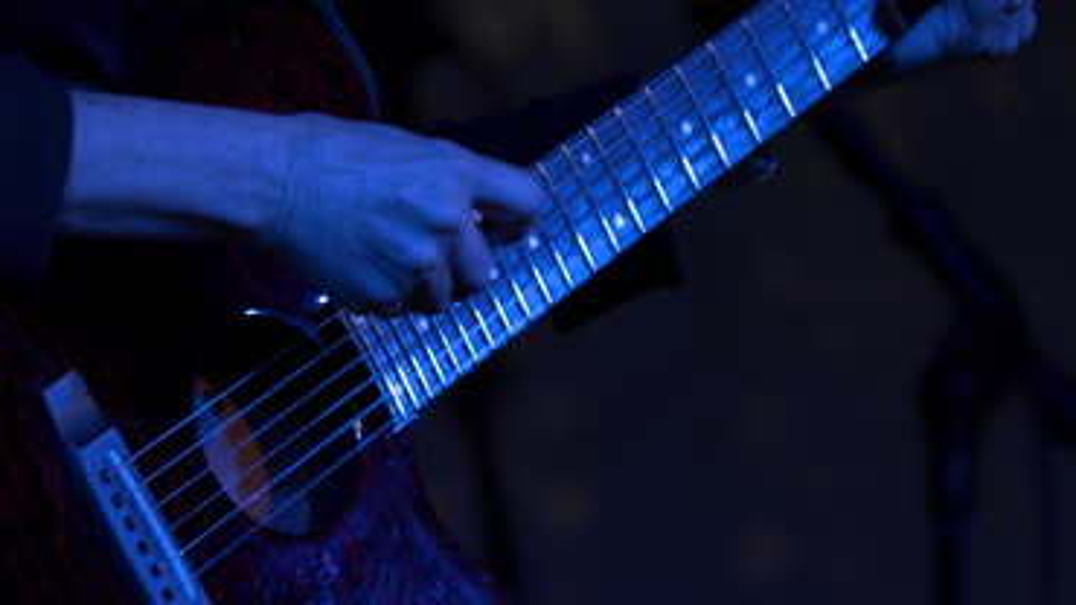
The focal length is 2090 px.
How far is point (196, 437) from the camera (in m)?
0.886
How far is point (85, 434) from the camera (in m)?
0.835
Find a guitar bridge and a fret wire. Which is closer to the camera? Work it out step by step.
Guitar bridge: pixel (141, 530), depth ~ 84.8 cm
Fret wire: pixel (565, 225), depth ~ 98.0 cm
Depths: 84.8 < 98.0
Closer to the camera: guitar bridge
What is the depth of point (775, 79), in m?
1.026
